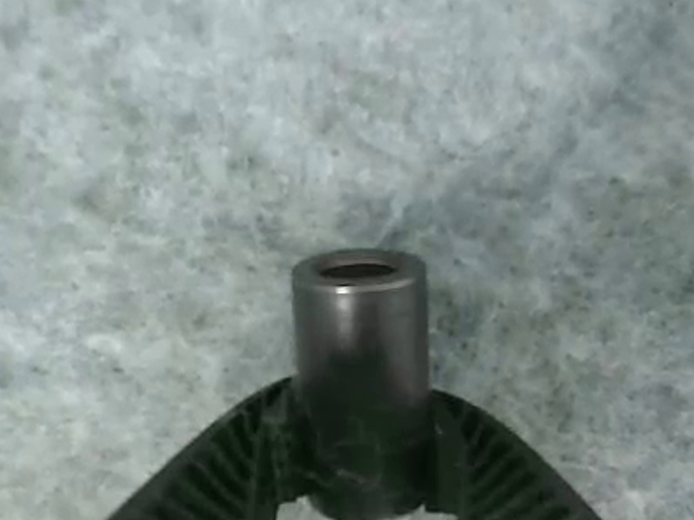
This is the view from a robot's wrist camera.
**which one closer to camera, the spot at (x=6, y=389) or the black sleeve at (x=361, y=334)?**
the black sleeve at (x=361, y=334)

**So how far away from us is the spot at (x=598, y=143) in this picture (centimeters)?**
12.0 cm

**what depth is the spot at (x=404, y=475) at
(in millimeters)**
109 mm

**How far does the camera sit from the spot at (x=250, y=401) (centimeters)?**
11.6 cm

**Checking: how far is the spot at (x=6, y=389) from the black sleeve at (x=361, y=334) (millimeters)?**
61 mm

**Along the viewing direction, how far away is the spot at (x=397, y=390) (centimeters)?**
10.6 cm

